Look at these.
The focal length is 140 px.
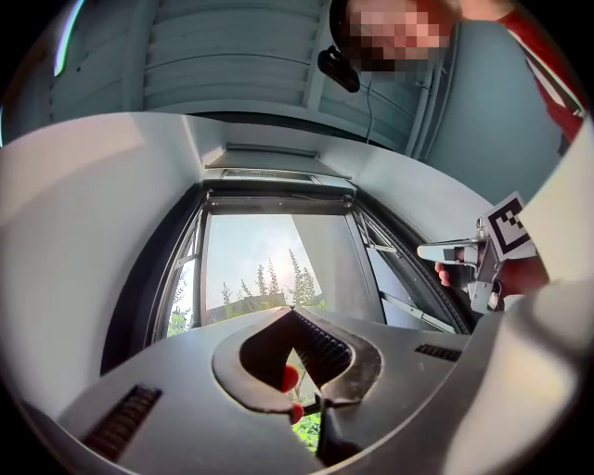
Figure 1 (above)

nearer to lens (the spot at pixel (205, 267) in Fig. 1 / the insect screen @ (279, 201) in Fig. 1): the spot at pixel (205, 267) in Fig. 1
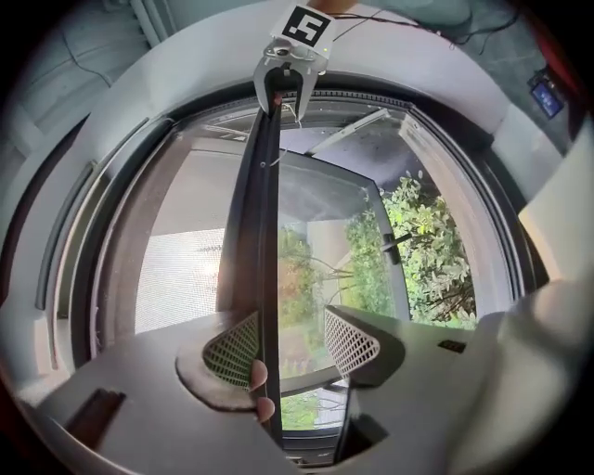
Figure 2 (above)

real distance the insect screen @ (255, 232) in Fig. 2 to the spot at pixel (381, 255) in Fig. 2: 526 mm
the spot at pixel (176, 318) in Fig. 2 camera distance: 211 mm
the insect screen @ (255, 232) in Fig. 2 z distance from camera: 108 mm
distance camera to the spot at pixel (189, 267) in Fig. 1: 377 mm
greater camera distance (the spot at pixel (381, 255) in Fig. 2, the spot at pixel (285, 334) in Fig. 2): the spot at pixel (381, 255) in Fig. 2
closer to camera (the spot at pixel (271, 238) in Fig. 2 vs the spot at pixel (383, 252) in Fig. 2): the spot at pixel (271, 238) in Fig. 2
